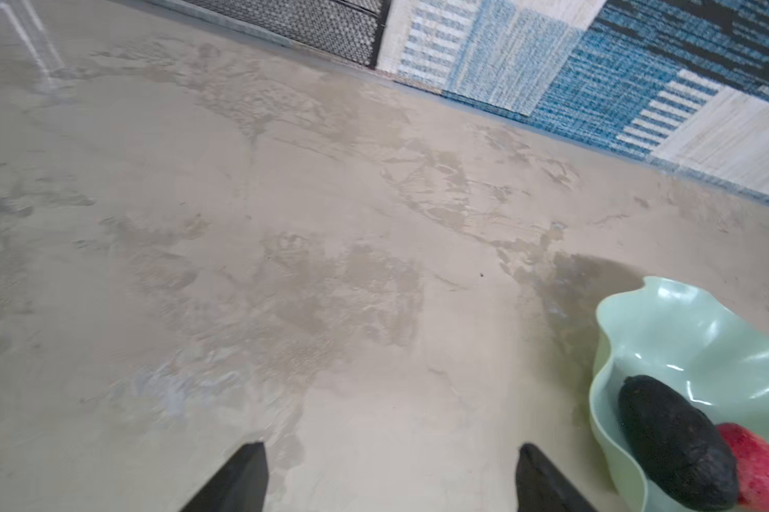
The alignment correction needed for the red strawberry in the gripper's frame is 27.8 cm to the right and 15.9 cm down.
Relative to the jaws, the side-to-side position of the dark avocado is 21.1 cm to the right.
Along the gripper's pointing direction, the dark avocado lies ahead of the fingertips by 10.5 cm.
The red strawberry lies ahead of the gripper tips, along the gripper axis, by 10.1 cm.
